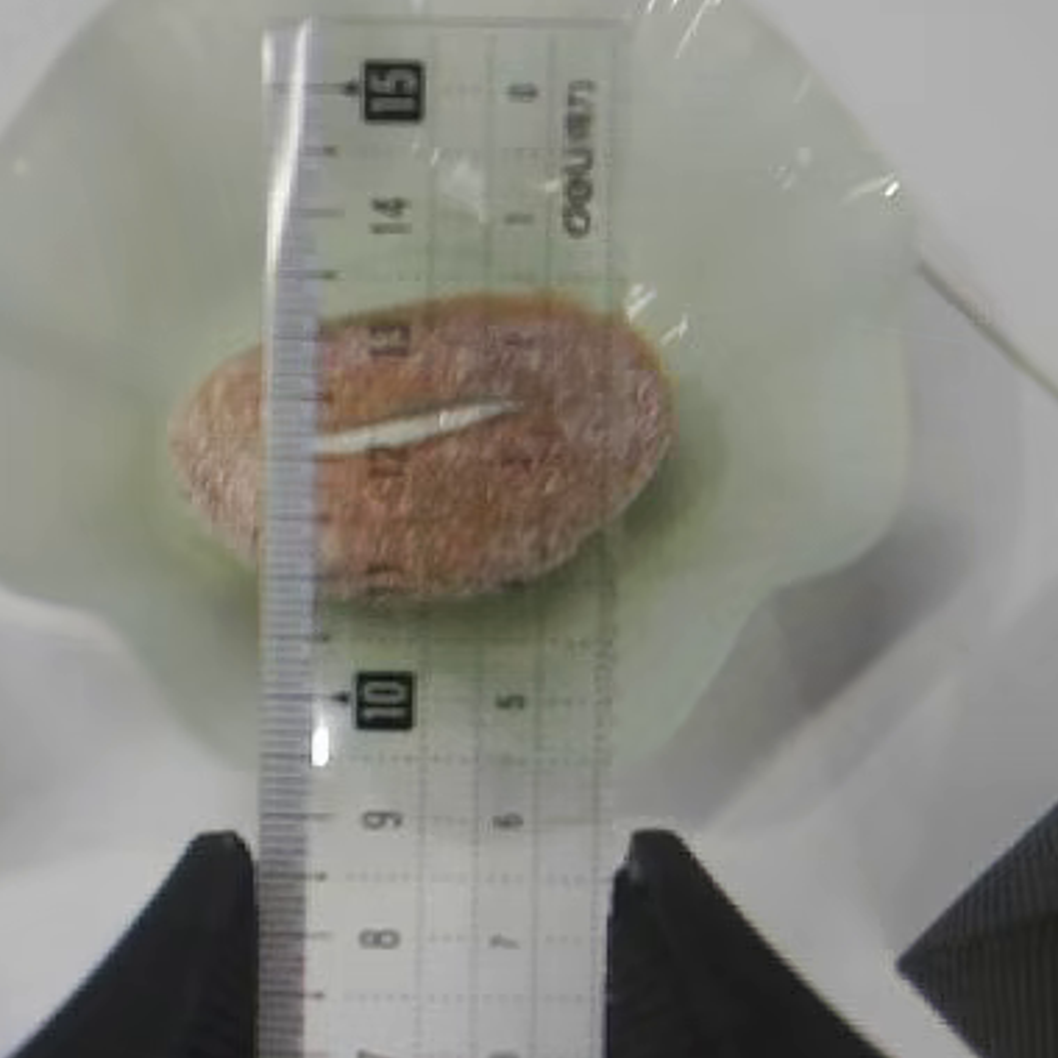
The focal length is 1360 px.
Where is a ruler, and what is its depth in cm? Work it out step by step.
Position in the image: (438, 736)
Edges: (265, 661), (610, 665)
Apparent span = √((610 - 265)² + (665 - 661)²) = 345 px
Physical span ≈ 2.9 cm
Distance from the camera = focal length × physical span / apparent span = 1360 × 2.9 / 345 = 11.4 cm
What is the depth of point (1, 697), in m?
0.33
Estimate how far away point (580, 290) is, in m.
0.11
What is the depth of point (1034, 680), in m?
0.33
